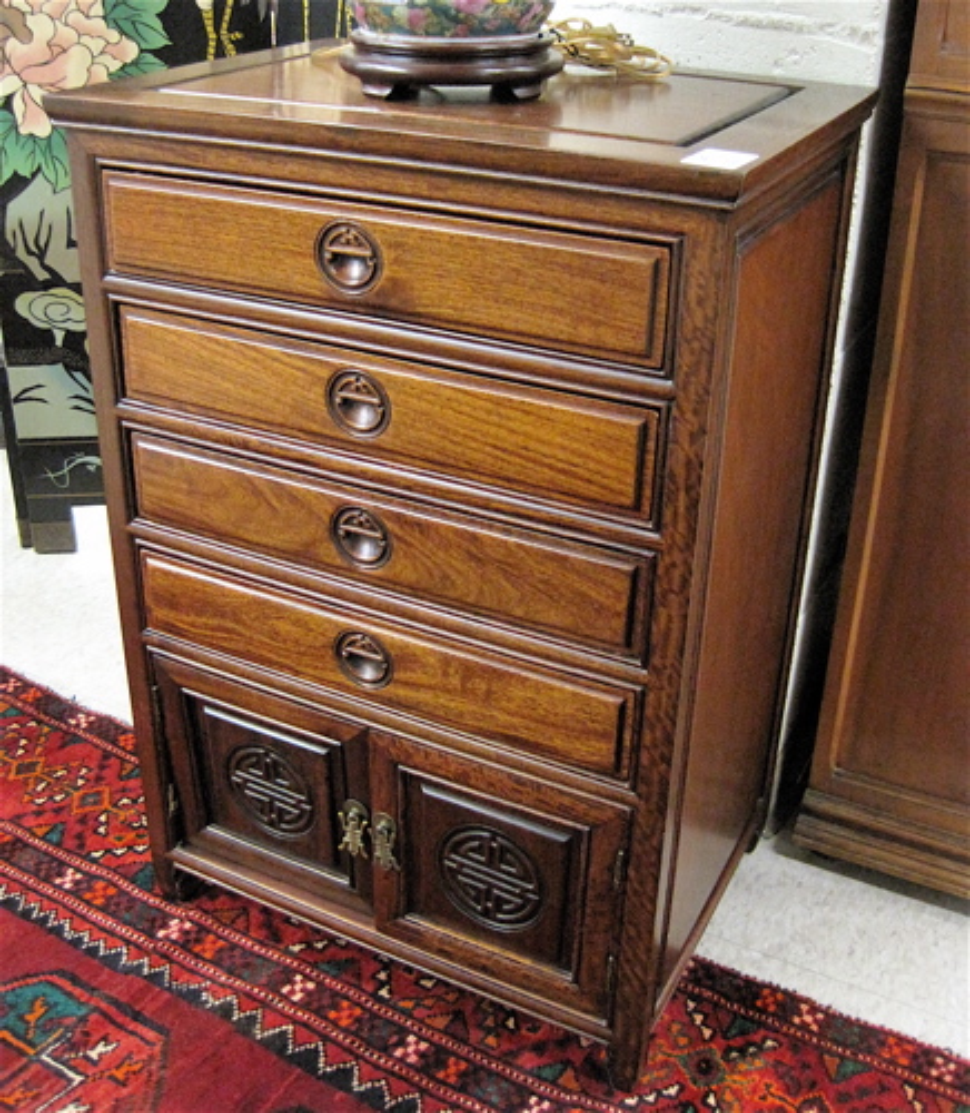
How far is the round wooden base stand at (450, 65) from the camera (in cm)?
110.5
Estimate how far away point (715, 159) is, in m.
0.924
